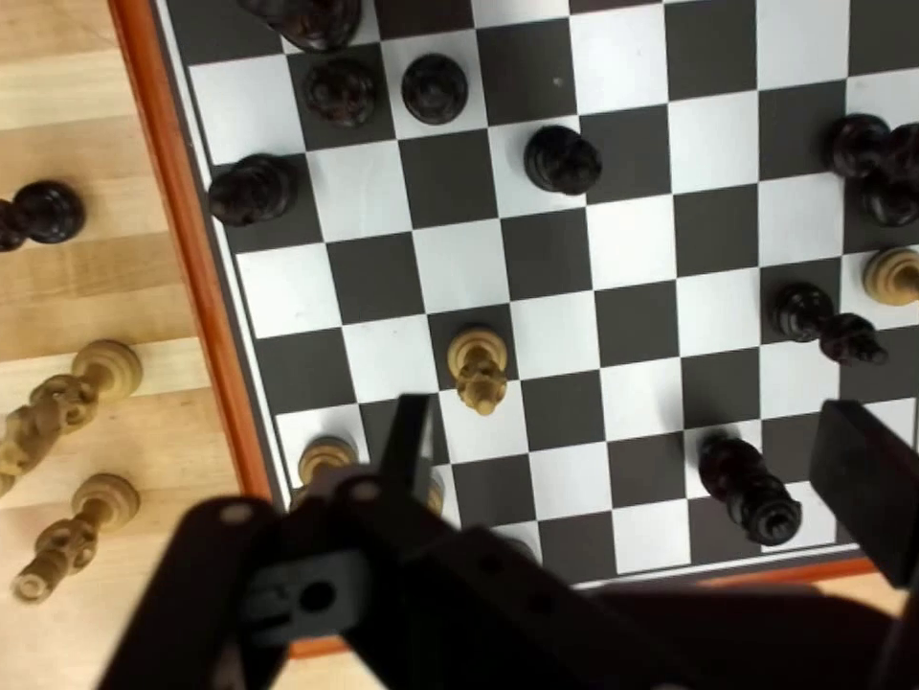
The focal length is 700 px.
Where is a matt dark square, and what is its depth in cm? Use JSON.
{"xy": [375, 274], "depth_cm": 32.3}
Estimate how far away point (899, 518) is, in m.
0.13
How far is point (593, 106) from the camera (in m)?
0.30
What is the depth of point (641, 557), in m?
0.38
